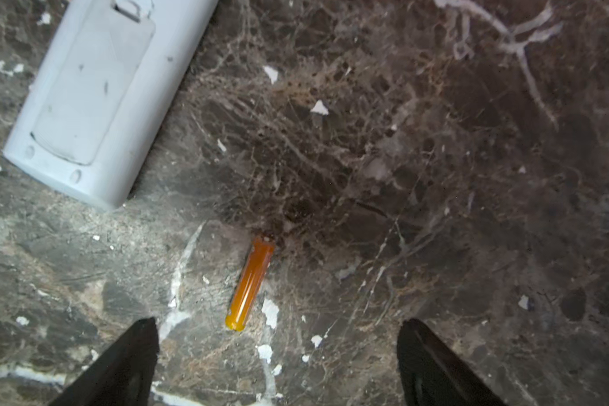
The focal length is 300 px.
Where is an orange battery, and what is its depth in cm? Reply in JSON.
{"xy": [263, 243], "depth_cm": 14.2}
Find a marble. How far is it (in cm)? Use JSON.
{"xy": [481, 193], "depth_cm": 15.5}
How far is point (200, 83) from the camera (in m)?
0.142
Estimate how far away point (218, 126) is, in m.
0.144
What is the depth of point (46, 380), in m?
0.148
